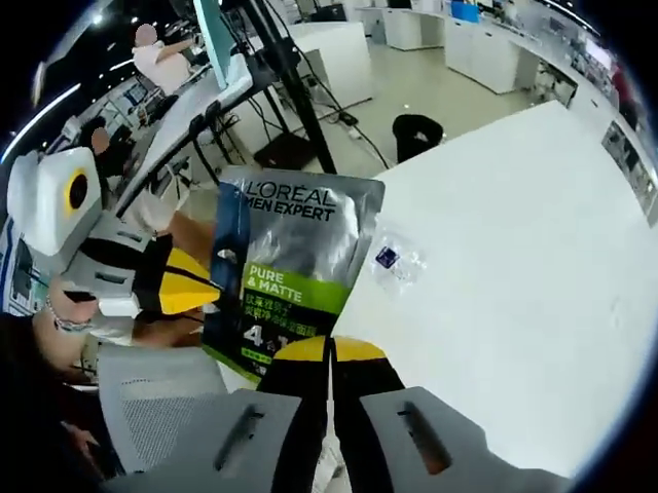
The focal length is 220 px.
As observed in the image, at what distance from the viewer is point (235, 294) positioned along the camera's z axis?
141mm

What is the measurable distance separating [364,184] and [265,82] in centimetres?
18.2

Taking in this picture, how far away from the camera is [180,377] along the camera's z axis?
197mm

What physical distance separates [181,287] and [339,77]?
184.7 centimetres

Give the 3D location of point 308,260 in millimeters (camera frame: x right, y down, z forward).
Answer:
(-13, 10, 128)

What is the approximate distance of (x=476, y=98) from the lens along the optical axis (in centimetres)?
140.4

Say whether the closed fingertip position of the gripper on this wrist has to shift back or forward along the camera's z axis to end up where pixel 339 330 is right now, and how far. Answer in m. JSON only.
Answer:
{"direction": "forward", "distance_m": 0.105}

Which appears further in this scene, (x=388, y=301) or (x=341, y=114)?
(x=341, y=114)

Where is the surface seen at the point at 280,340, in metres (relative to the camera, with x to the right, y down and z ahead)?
(-0.034, 0.065, 0.132)

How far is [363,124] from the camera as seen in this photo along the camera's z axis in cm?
149.0

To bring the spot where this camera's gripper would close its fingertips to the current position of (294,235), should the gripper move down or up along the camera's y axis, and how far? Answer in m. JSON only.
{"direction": "up", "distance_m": 0.060}

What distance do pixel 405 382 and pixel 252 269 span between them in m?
0.196

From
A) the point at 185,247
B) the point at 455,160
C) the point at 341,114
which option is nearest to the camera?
the point at 455,160

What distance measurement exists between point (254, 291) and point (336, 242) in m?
0.065

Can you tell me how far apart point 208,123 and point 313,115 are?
304 mm

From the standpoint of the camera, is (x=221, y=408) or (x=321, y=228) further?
(x=321, y=228)

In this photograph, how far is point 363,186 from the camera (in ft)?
0.411

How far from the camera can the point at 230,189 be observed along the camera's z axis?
5.68 inches

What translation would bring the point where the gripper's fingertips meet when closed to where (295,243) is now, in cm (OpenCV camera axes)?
(-3.3, -5.5, 0.4)

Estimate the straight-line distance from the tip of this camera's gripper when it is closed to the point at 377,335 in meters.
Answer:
0.113

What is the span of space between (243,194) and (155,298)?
9.6cm

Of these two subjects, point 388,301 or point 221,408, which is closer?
point 221,408

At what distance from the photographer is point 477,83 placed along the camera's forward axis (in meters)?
1.504

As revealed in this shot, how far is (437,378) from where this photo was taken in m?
0.182

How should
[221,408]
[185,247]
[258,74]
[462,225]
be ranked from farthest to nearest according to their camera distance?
[185,247] → [462,225] → [258,74] → [221,408]

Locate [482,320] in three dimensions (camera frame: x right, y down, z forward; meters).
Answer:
(0.175, 0.090, 0.194)

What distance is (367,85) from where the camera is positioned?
1.528m
